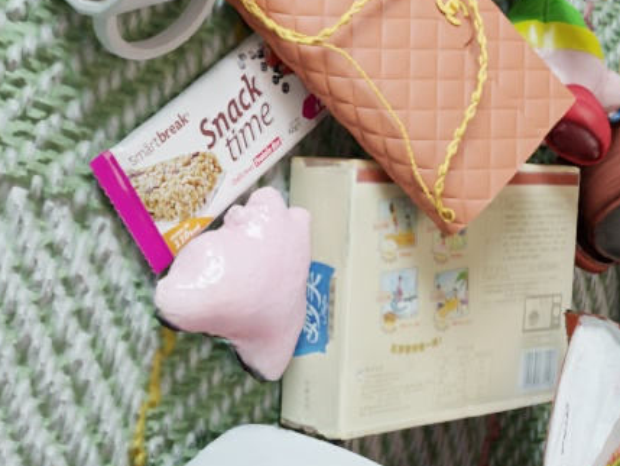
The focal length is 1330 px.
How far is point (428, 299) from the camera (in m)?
0.767
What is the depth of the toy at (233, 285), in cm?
68.6
